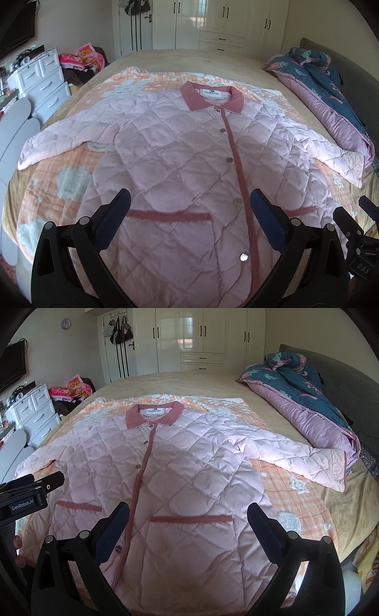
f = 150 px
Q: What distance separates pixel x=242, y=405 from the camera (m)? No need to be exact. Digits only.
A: 0.63
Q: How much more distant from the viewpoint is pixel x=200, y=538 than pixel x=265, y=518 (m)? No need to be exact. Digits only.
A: 0.11
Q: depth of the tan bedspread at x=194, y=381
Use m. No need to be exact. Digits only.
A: 1.02
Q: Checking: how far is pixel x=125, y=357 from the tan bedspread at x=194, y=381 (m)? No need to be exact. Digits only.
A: 2.50
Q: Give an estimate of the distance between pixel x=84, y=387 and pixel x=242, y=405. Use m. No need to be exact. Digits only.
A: 2.23
